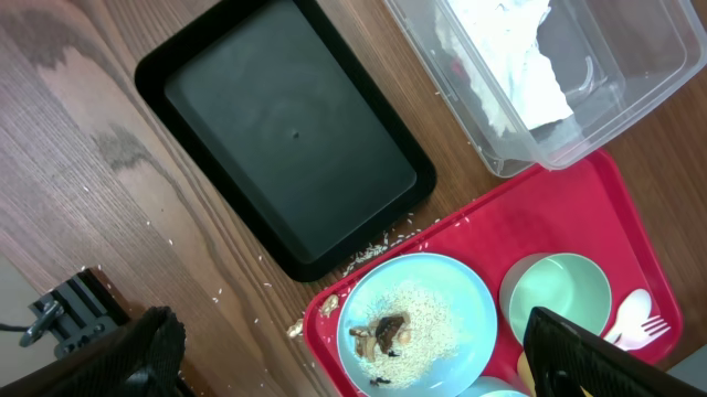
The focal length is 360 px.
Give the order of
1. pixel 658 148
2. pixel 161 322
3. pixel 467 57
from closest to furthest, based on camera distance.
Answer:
pixel 161 322 < pixel 467 57 < pixel 658 148

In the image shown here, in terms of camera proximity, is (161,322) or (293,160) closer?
(161,322)

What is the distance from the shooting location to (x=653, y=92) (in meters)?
0.323

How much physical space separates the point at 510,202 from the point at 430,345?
19.6 centimetres

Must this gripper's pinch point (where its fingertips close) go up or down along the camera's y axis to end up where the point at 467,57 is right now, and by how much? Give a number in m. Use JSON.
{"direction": "up", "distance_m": 0.162}

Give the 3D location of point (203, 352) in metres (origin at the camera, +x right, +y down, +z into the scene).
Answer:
(-0.173, 0.176, 0.410)

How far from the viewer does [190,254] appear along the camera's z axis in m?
0.399

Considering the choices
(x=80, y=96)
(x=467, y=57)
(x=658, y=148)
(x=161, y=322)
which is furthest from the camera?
(x=658, y=148)

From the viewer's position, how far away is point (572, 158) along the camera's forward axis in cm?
31.4

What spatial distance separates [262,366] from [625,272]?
0.463m

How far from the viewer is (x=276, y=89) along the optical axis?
39.0cm

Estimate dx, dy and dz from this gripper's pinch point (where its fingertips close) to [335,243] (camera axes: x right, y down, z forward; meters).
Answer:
(-0.021, 0.017, 0.316)

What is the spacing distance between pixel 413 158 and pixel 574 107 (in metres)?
0.200

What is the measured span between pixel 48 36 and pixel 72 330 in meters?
0.310

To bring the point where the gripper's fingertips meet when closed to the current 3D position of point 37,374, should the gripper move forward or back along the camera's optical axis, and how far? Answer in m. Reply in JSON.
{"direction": "back", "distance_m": 0.035}

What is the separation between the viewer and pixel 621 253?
0.444 metres

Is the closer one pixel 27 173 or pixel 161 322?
pixel 161 322

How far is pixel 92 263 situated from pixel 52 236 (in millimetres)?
49

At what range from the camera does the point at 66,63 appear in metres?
0.368

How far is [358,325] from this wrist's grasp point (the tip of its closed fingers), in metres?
0.340

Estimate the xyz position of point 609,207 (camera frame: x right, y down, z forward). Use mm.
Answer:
(314, 11, 438)

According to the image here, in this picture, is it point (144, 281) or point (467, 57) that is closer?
point (467, 57)

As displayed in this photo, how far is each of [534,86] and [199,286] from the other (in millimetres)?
437

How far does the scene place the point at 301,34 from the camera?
387 millimetres

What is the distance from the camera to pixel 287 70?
15.32 inches

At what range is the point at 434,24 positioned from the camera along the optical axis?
35.0 cm

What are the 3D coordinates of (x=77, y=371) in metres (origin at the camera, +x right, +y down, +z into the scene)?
(-0.048, 0.030, 0.062)
